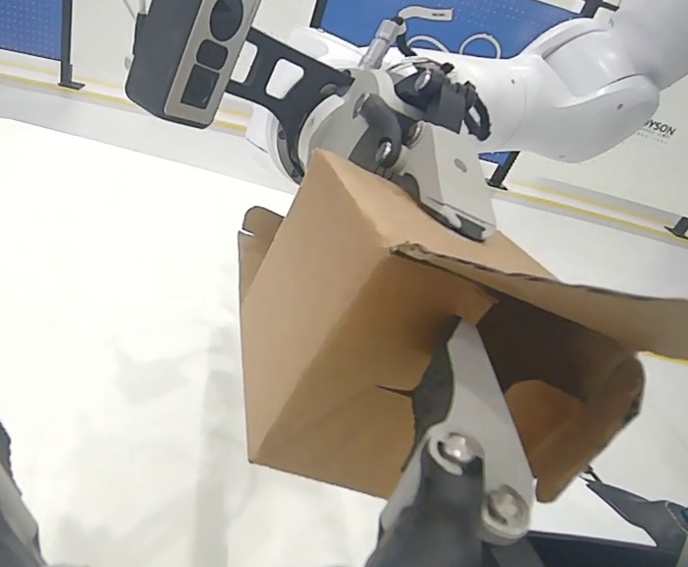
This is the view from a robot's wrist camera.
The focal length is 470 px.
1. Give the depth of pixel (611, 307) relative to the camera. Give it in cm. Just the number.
10.9
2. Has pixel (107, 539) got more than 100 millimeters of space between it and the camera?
yep
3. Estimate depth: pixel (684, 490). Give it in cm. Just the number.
158.3
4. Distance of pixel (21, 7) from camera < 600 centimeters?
yep
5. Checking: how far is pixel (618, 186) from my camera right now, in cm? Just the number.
383.6
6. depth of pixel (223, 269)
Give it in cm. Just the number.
49.2
